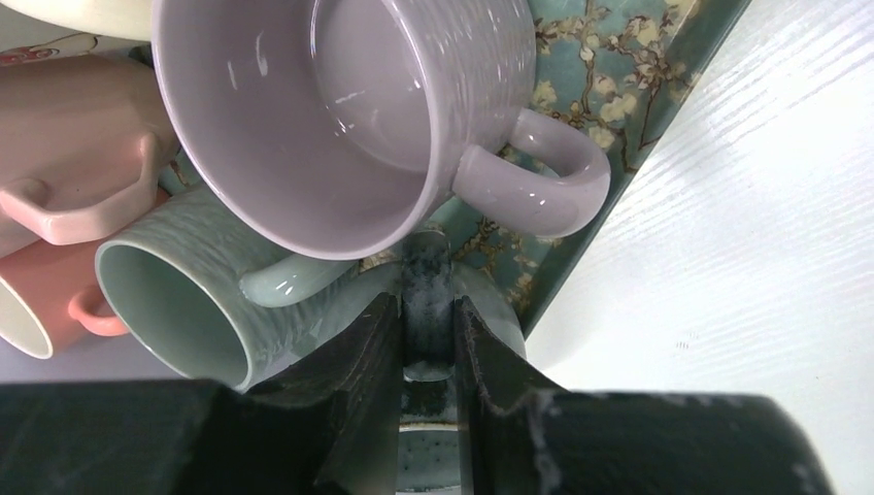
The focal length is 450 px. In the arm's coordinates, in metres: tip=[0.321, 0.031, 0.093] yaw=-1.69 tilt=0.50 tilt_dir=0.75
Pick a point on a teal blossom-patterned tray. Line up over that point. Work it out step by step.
Teal blossom-patterned tray: pixel (627, 51)
Going straight down, the gripper lands at: (498, 205)
Gap right in the picture: about 0.044 m
Gap up in the picture: about 0.070 m
Picture right, in the arm's axes = (cos(yaw), sin(yaw)) = (cos(-1.69), sin(-1.69)) = (-0.119, -0.993)
Picture up, in the arm's axes = (-sin(yaw), cos(yaw)) = (0.993, -0.119)
Move = gap right * picture right + gap up * picture up = 0.044 * (-0.119, -0.993) + 0.070 * (0.993, -0.119) = (0.064, -0.052) m
Goal = tip + move = (0.321, 0.031) + (0.064, -0.052) = (0.385, -0.021) m
Length of the move = sqrt(0.064^2 + (-0.052)^2) = 0.082 m
Lined up before moving (within 0.02 m)? 0.082 >= 0.02, so no
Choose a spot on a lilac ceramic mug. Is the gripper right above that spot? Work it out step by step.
Lilac ceramic mug: pixel (347, 102)
Going straight down, the gripper lands at: (498, 205)
Gap right in the picture: about -0.072 m
Gap up in the picture: about 0.042 m
Picture right, in the arm's axes = (cos(yaw), sin(yaw)) = (cos(-1.69), sin(-1.69)) = (-0.119, -0.993)
Picture up, in the arm's axes = (-sin(yaw), cos(yaw)) = (0.993, -0.119)
Move = gap right * picture right + gap up * picture up = -0.072 * (-0.119, -0.993) + 0.042 * (0.993, -0.119) = (0.050, 0.066) m
Goal = tip + move = (0.321, 0.031) + (0.050, 0.066) = (0.371, 0.097) m
Length of the move = sqrt(0.050^2 + 0.066^2) = 0.083 m
Lined up (within 0.02 m)? 0.083 >= 0.02, so no
